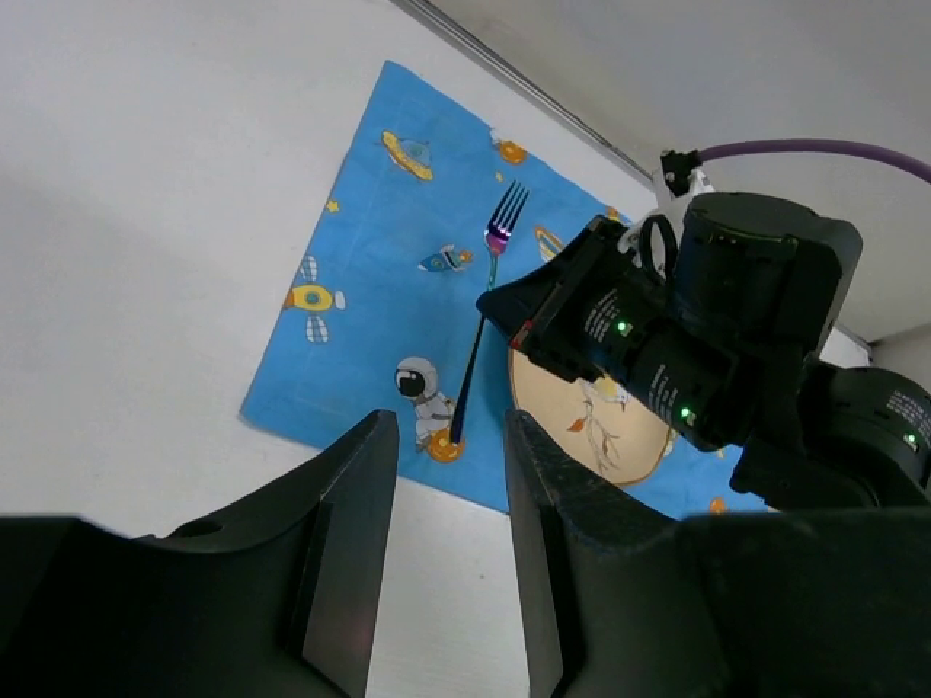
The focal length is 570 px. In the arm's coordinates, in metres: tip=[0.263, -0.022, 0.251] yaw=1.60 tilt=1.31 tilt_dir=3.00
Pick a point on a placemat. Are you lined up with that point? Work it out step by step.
Placemat: at (364, 277)
Where the gripper would land if lowered straight down: (249, 509)
Offset right in the picture: about 0.061 m
Offset up in the picture: about 0.176 m
Picture right, in the arm's axes = (cos(yaw), sin(yaw)) = (cos(1.60), sin(1.60)) = (-0.029, 1.000)
Picture up, in the arm's axes = (-sin(yaw), cos(yaw)) = (-1.000, -0.029)
Move = offset right * picture right + offset up * picture up = 0.061 * (-0.029, 1.000) + 0.176 * (-1.000, -0.029) = (-0.178, 0.056) m
Goal = tip + move = (0.263, -0.022) + (-0.178, 0.056) = (0.085, 0.034) m
Distance to move = sqrt((-0.178)^2 + 0.056^2) = 0.187 m
Lined up (within 0.02 m)? 0.187 >= 0.02, so no
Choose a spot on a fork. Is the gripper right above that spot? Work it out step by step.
Fork: at (496, 243)
Where the gripper would land if lowered straight down: (249, 509)
Offset right in the picture: about 0.184 m
Offset up in the picture: about 0.245 m
Picture right, in the arm's axes = (cos(yaw), sin(yaw)) = (cos(1.60), sin(1.60)) = (-0.029, 1.000)
Picture up, in the arm's axes = (-sin(yaw), cos(yaw)) = (-1.000, -0.029)
Move = offset right * picture right + offset up * picture up = 0.184 * (-0.029, 1.000) + 0.245 * (-1.000, -0.029) = (-0.250, 0.177) m
Goal = tip + move = (0.263, -0.022) + (-0.250, 0.177) = (0.013, 0.155) m
Distance to move = sqrt((-0.250)^2 + 0.177^2) = 0.306 m
Lined up (within 0.02 m)? 0.306 >= 0.02, so no
